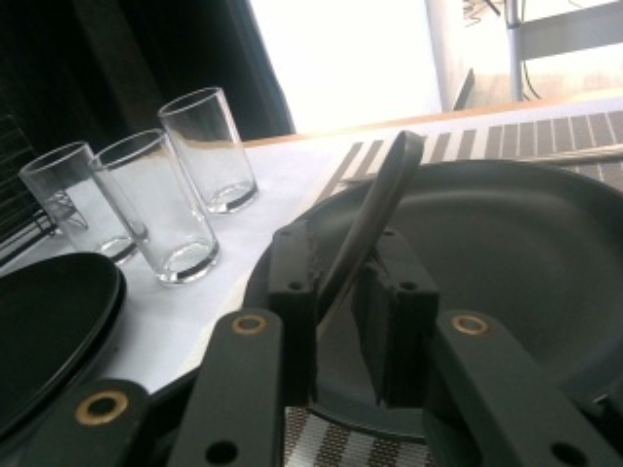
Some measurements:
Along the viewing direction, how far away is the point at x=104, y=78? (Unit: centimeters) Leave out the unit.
143
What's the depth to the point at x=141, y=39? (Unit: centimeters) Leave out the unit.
152
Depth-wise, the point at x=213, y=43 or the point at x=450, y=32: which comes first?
point at x=213, y=43
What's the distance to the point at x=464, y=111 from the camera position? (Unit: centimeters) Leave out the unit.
49
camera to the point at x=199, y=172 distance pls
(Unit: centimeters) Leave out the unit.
39
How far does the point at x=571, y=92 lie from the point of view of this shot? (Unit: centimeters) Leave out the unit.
191
